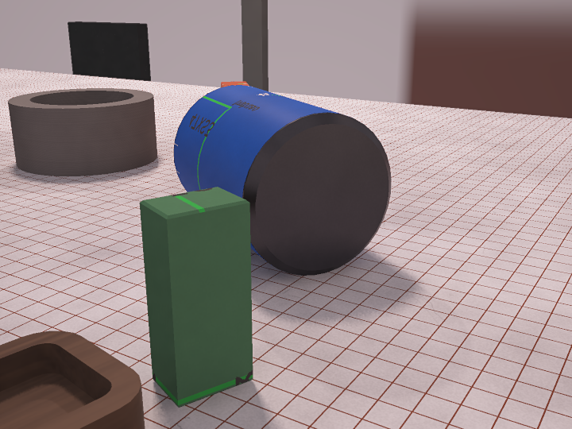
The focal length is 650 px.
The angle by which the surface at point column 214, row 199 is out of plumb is 90°.
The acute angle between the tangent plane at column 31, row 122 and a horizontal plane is 90°.
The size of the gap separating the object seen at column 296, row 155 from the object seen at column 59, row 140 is 0.118 metres.
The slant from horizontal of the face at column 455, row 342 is 0°.
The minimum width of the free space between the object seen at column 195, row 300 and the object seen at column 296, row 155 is 0.055 metres.
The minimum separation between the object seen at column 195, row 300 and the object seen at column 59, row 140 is 0.271 metres.
